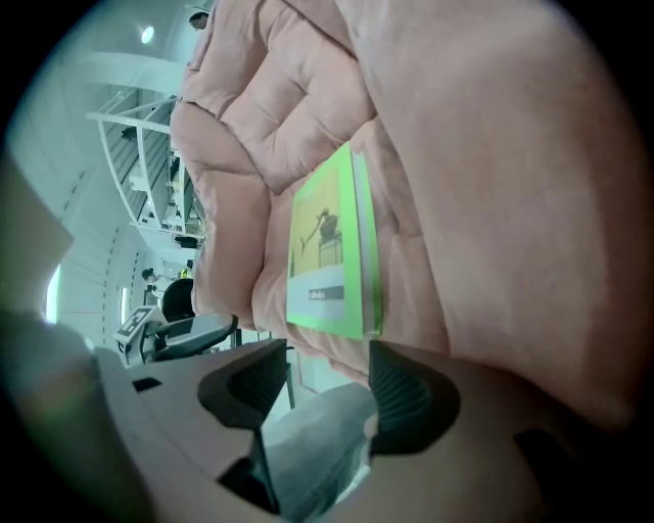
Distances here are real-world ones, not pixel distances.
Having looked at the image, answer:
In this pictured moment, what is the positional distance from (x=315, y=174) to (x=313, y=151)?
0.086 m

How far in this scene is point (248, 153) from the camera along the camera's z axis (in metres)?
0.321

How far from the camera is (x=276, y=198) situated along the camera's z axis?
14.83 inches

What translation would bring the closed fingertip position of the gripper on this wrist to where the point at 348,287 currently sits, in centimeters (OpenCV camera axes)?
(2.6, -3.3, 3.4)

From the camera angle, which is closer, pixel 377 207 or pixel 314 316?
pixel 377 207

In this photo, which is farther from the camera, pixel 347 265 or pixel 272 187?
pixel 272 187

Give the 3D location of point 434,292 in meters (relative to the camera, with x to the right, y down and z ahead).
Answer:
(0.072, 0.018, 0.092)

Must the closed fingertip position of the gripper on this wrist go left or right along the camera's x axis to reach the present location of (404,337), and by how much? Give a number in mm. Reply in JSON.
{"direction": "right", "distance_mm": 68}

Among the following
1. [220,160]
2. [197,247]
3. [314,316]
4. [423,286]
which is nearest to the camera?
[423,286]

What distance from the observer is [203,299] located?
0.288 metres

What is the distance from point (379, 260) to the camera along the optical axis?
13.9 centimetres

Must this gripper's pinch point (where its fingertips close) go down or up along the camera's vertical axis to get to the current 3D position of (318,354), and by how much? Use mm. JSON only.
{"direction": "down", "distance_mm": 90}

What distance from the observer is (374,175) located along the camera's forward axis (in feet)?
0.503

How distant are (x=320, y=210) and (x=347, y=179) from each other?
0.055 metres

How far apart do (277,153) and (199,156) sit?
0.223 meters

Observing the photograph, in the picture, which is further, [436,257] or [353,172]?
[353,172]

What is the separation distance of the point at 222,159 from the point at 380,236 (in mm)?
435

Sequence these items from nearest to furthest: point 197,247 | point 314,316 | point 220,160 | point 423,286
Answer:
point 423,286, point 314,316, point 220,160, point 197,247

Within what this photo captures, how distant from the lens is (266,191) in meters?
0.368

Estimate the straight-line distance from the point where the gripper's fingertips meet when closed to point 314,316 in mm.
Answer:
74

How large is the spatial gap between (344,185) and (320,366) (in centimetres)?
90.8

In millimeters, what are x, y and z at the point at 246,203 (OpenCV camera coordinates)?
(-195, -150, 334)

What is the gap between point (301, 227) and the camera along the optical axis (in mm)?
234

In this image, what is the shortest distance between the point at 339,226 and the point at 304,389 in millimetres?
1118

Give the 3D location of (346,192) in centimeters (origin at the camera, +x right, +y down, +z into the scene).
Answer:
(2.1, -8.0, 15.8)

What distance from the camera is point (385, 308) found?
12.6 centimetres

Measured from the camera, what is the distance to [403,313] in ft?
0.366
